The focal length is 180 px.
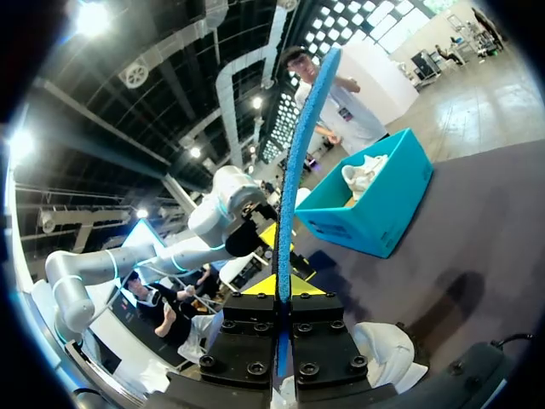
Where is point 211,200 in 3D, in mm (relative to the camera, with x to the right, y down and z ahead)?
(-184, -22, 428)

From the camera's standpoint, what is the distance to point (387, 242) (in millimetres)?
305

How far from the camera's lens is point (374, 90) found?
381.5 centimetres

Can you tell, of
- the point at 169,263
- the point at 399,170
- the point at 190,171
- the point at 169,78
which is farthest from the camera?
the point at 190,171

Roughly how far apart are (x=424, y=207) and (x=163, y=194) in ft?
24.45

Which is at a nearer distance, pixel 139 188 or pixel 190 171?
pixel 139 188

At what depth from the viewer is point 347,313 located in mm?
277

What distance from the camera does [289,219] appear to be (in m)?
0.08

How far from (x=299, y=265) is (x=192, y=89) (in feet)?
16.71

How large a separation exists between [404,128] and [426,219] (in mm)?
4180

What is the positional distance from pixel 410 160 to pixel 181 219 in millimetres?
8028

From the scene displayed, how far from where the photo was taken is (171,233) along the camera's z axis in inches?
257.67

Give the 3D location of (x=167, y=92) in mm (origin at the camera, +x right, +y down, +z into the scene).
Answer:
(-2812, -2810, 2926)

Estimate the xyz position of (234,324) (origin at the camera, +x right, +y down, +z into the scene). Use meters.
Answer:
(-0.022, 0.050, 0.065)

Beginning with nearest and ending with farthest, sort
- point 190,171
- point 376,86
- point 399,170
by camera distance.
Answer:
point 399,170, point 376,86, point 190,171

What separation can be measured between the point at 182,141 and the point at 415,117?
6.64m

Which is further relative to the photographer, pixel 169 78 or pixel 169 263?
pixel 169 78

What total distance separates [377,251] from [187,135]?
6.04 meters

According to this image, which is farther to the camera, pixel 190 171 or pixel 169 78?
pixel 190 171

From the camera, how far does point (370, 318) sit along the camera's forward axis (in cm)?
22.9

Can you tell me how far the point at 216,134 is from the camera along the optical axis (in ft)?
19.01

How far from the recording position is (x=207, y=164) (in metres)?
6.75

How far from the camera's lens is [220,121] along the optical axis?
5.52 metres
